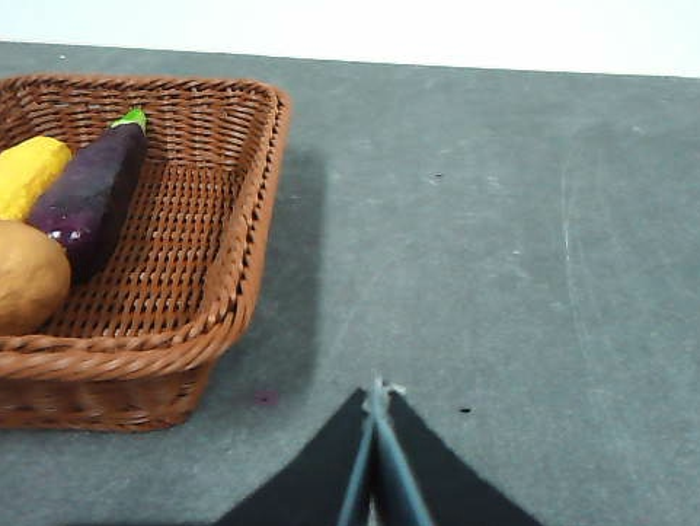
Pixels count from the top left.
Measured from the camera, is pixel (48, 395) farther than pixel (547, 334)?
Nope
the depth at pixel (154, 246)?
0.380 meters
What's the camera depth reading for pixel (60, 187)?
0.349 meters
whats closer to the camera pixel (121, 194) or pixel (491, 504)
Pixel (491, 504)
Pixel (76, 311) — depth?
0.330 meters
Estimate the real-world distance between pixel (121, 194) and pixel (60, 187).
0.031 meters
